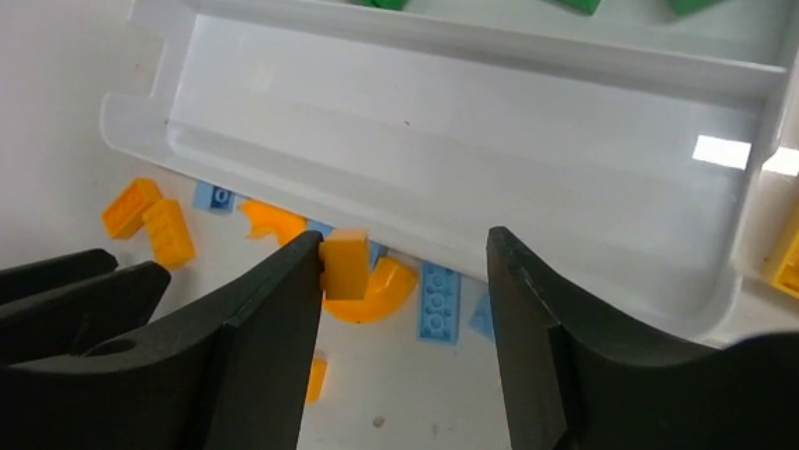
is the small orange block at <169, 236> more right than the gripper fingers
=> No.
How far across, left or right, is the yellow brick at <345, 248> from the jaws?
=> 14 mm left.
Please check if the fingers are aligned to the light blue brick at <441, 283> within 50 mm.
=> No.
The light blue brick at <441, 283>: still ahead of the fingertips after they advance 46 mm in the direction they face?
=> No.
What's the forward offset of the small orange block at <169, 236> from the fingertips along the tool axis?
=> ~65 mm.
